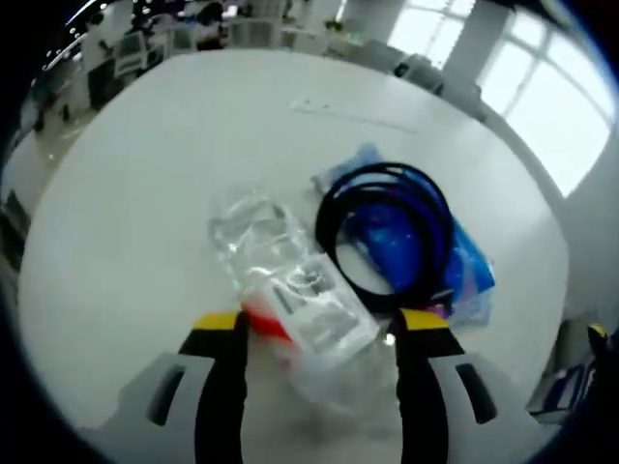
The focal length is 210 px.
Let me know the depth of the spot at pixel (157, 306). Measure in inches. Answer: ~4.1 in
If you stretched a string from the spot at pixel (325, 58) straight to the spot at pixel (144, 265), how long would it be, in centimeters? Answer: ~86.5 cm
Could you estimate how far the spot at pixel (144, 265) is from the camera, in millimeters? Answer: ~114 mm
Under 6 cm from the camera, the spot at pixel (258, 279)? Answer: no
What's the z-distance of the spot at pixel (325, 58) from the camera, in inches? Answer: ~23.8 in
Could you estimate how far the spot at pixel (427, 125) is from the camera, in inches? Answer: ~16.5 in
